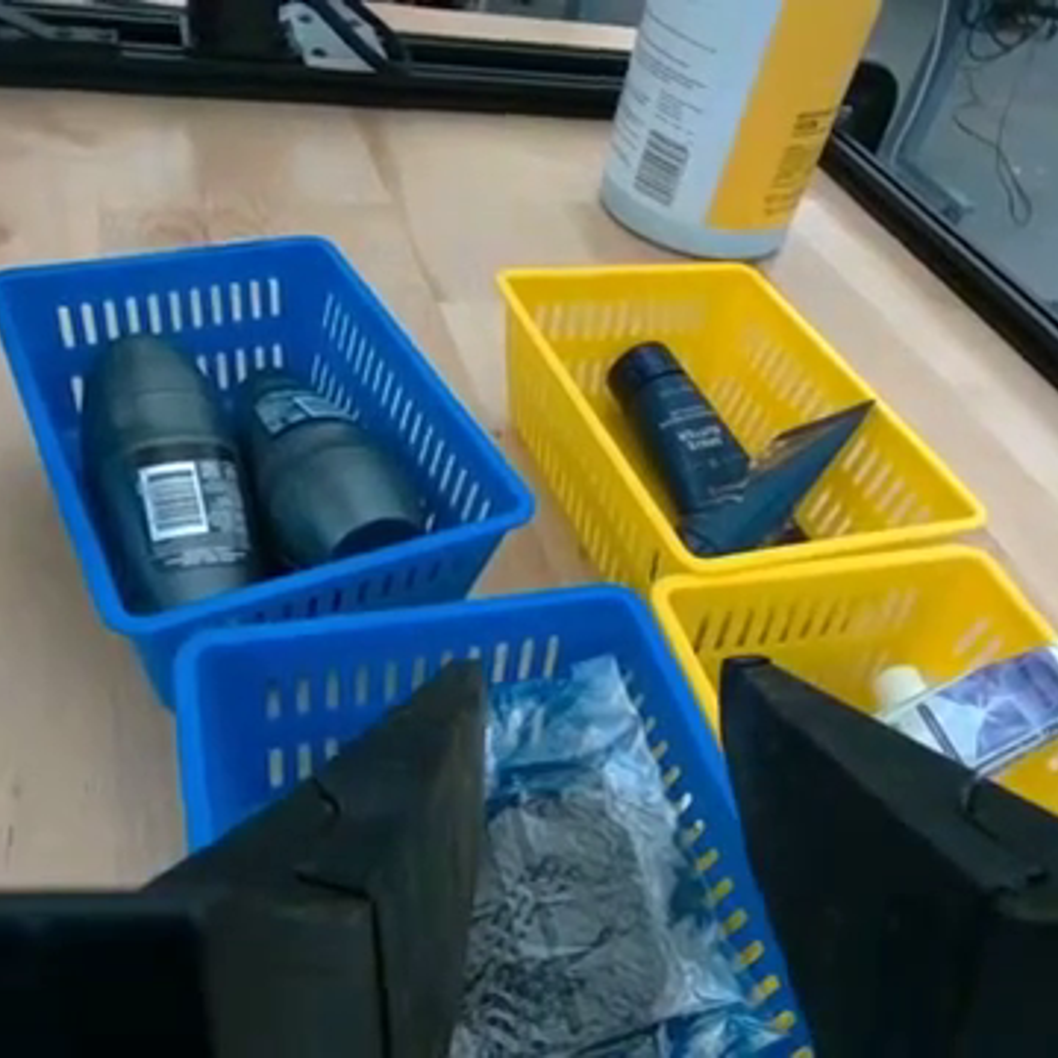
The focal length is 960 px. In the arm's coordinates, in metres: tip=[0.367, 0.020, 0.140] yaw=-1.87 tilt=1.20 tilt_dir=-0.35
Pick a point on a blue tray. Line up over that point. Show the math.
Blue tray: pixel (265, 304)
Where the gripper would land: below the picture
Offset right in the picture ~ -0.088 m
Offset up in the picture ~ 0.234 m
Picture right, in the arm's axes = (cos(yaw), sin(yaw)) = (cos(-1.87), sin(-1.87)) = (-0.295, -0.956)
Picture up, in the arm's axes = (-sin(yaw), cos(yaw)) = (0.956, -0.295)
Move = offset right * picture right + offset up * picture up = -0.088 * (-0.295, -0.956) + 0.234 * (0.956, -0.295) = (0.250, 0.015) m
Target = tip + move = (0.367, 0.020) + (0.250, 0.015) = (0.617, 0.035) m
Length of the move = sqrt(0.250**2 + 0.015**2) = 0.250 m
Lined up already (within 0.02 m)? 0.250 >= 0.02, so no
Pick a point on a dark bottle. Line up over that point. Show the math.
Dark bottle: pixel (339, 498)
Where the gripper would land: below the picture
Offset right in the picture ~ -0.048 m
Offset up in the picture ~ 0.137 m
Picture right, in the arm's axes = (cos(yaw), sin(yaw)) = (cos(-1.87), sin(-1.87)) = (-0.295, -0.956)
Picture up, in the arm's axes = (-sin(yaw), cos(yaw)) = (0.956, -0.295)
Move = offset right * picture right + offset up * picture up = -0.048 * (-0.295, -0.956) + 0.137 * (0.956, -0.295) = (0.145, 0.005) m
Target = tip + move = (0.367, 0.020) + (0.145, 0.005) = (0.512, 0.025) m
Length of the move = sqrt(0.145**2 + 0.005**2) = 0.145 m
Lined up already (within 0.02 m)? 0.145 >= 0.02, so no
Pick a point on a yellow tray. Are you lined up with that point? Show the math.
Yellow tray: pixel (841, 618)
Where the gripper would land: below the picture
Offset right in the picture ~ 0.100 m
Offset up in the picture ~ 0.122 m
Picture right, in the arm's axes = (cos(yaw), sin(yaw)) = (cos(-1.87), sin(-1.87)) = (-0.295, -0.956)
Picture up, in the arm's axes = (-sin(yaw), cos(yaw)) = (0.956, -0.295)
Move = offset right * picture right + offset up * picture up = 0.100 * (-0.295, -0.956) + 0.122 * (0.956, -0.295) = (0.087, -0.132) m
Target = tip + move = (0.367, 0.020) + (0.087, -0.132) = (0.454, -0.112) m
Length of the move = sqrt(0.087**2 + (-0.132)**2) = 0.158 m
Lined up (within 0.02 m)? 0.158 >= 0.02, so no
